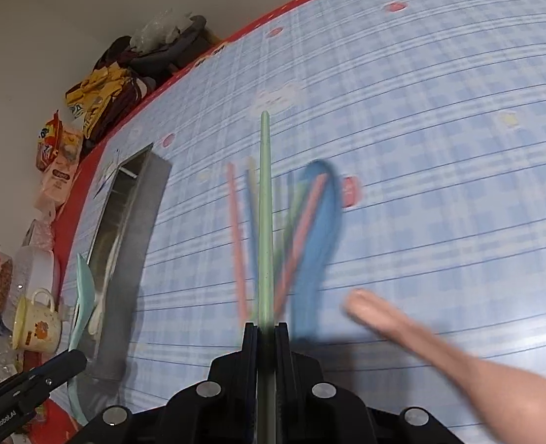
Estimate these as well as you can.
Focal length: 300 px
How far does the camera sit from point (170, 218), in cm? 32.1 centimeters
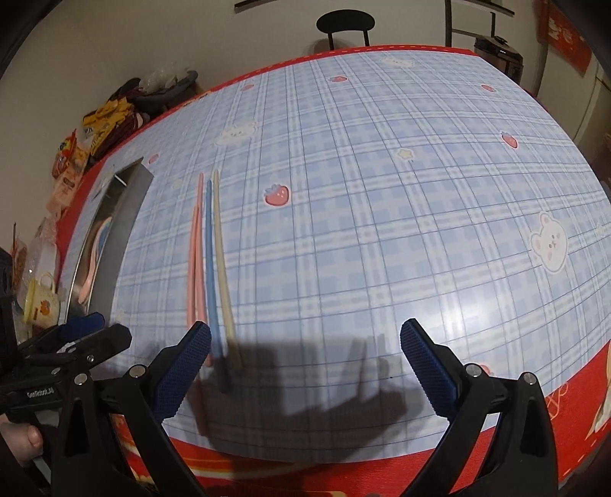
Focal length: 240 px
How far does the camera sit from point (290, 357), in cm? 15.7 centimeters
